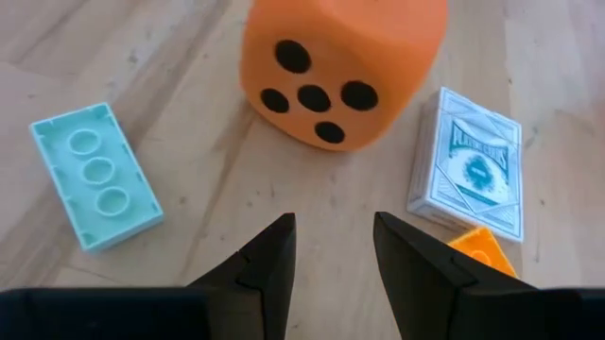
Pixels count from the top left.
Input: Which way should you move, and how far in each direction, so you point directly at the pale teal brick @ (95, 184)? Use a full sentence.
Output: In the plane at right angles to the fingers, the tool must move to align with the pale teal brick @ (95, 184) by 100 millimeters left and 5 millimeters up.
Input: lateral delta fingertips to the card deck @ (468, 170)
Use a full sentence.
Output: The lateral offset of the card deck @ (468, 170) from the gripper fingertips is 88 millimeters right.
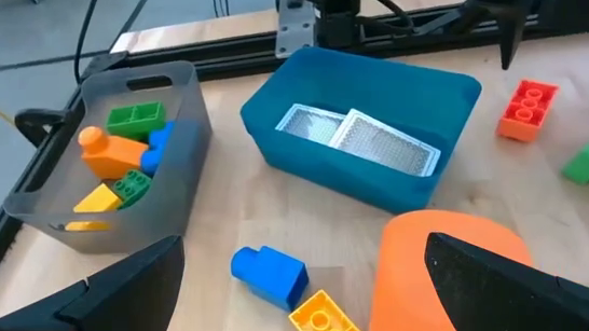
Input: Which way should you move, and how far in each direction, so you point directly at the orange die @ (406, 284)? Use a full sentence.
Output: In the plane at right angles to the fingers, the tool must move to align with the orange die @ (406, 284) by 65 millimeters right and 62 millimeters down.
Input: lateral delta fingertips to the blue block @ (268, 277)
Use a full sentence.
Output: The lateral offset of the blue block @ (268, 277) from the gripper fingertips is 12 millimeters left.
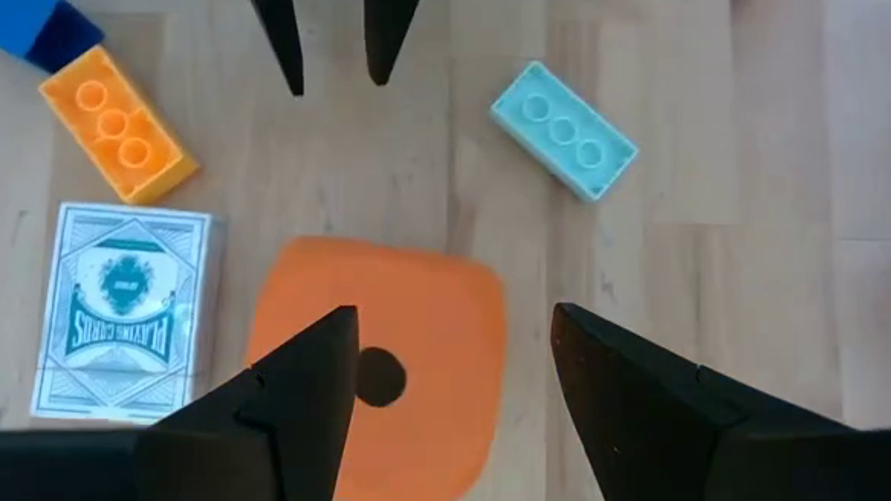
Input: Which way should you move, and how far in each direction, so you point directly at the die @ (379, 359)? Use a full sentence.
Output: In the plane at right angles to the fingers, the tool must move to align with the die @ (379, 359) by 18 millimeters left and 30 millimeters down.
Input: lateral delta fingertips to the orange brick @ (119, 122)
Use a full sentence.
Output: The lateral offset of the orange brick @ (119, 122) from the gripper fingertips is 136 millimeters left.
